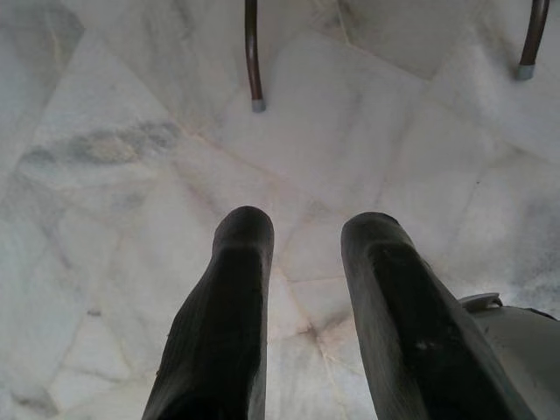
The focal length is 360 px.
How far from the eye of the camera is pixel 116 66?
759 millimetres

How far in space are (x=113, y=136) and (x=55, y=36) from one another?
29.1 cm

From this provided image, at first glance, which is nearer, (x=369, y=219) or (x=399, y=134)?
(x=369, y=219)

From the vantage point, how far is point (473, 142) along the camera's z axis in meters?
0.617

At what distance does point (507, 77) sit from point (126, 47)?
74.0cm

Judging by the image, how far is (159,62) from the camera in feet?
2.406

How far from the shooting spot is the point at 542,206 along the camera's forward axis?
59.7 cm

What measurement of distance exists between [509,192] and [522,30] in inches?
11.01

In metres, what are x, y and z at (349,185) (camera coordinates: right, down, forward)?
(0.124, -0.045, 0.650)

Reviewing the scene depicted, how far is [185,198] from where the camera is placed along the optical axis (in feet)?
2.328

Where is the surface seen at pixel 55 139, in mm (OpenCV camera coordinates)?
(-493, -156, 784)

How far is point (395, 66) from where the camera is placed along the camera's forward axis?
0.644 metres

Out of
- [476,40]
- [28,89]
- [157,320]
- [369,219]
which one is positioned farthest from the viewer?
[28,89]

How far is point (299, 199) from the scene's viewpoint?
66.6cm

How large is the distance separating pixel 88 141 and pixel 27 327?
1.403 ft

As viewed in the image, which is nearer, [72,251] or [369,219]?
[369,219]

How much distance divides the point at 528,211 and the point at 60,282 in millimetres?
917

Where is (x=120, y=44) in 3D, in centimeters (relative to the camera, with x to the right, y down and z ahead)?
(-34.1, -35.4, 75.9)

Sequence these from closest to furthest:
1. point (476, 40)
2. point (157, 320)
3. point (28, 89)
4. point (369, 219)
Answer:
1. point (369, 219)
2. point (476, 40)
3. point (157, 320)
4. point (28, 89)

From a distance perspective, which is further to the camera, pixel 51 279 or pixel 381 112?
pixel 51 279

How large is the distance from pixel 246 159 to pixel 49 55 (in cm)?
53.5

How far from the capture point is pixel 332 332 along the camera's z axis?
65.1cm

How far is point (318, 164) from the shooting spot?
2.170 feet
